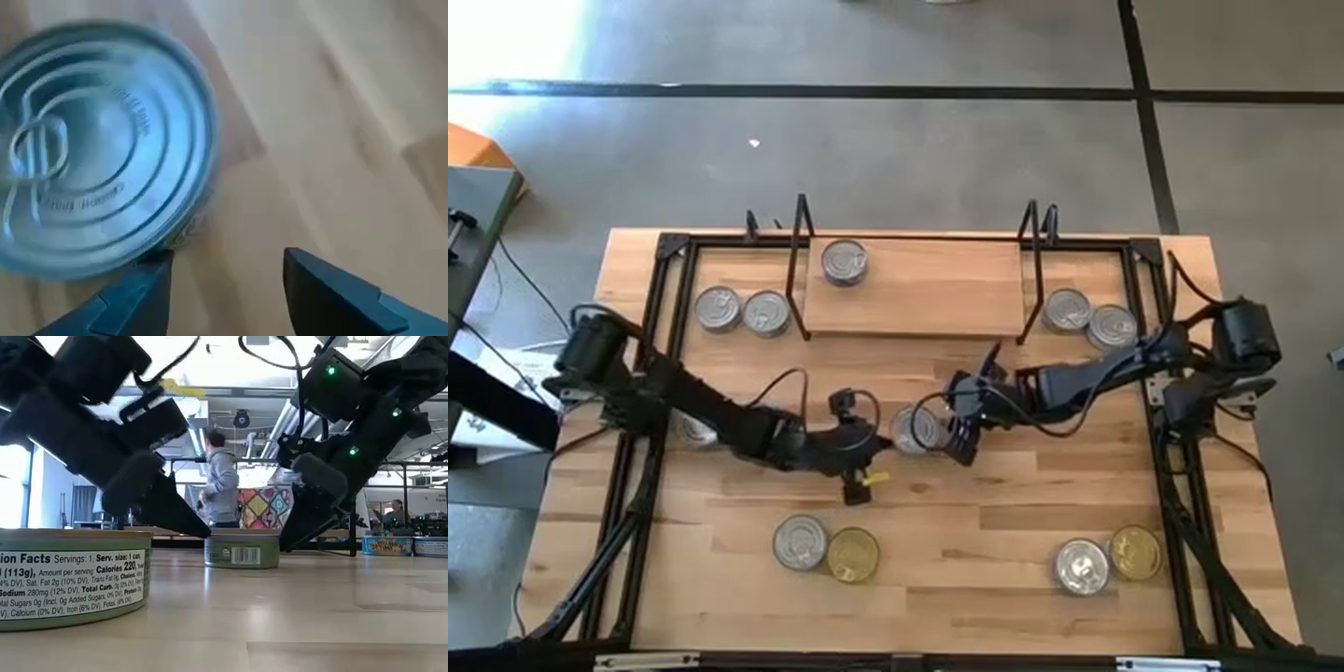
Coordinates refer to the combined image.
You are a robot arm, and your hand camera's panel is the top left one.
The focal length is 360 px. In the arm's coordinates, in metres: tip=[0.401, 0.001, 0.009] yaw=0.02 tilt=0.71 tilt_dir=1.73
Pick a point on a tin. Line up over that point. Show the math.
Tin: pixel (81, 144)
Where the gripper would land: (234, 271)
Offset right in the picture ≈ -0.045 m
Offset up in the picture ≈ 0.035 m
Picture right, in the arm's axes = (cos(yaw), sin(yaw)) = (cos(0.02), sin(0.02)) = (1.000, 0.020)
Picture up, in the arm's axes = (-sin(yaw), cos(yaw)) = (-0.020, 1.000)
Move = offset right · picture right + offset up · picture up = -0.045 · (1.000, 0.020) + 0.035 · (-0.020, 1.000) = (-0.046, 0.034) m
Goal = tip + move = (0.401, 0.001) + (-0.046, 0.034) = (0.355, 0.035) m
Length of the move = √((-0.046)² + 0.034²) = 0.057 m
Lined up already (within 0.02 m)? 0.057 ≥ 0.02, so no
